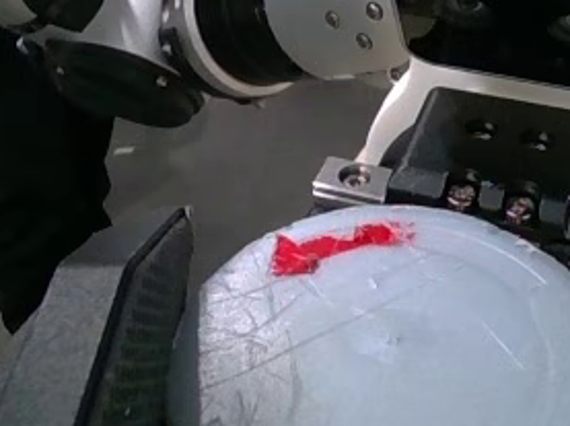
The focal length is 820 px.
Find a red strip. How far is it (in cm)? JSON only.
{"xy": [295, 258], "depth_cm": 9.1}
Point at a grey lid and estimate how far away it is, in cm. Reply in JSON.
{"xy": [400, 414], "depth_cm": 7.4}
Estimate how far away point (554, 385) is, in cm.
7.7
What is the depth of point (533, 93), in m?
0.150
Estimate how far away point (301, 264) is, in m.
0.090
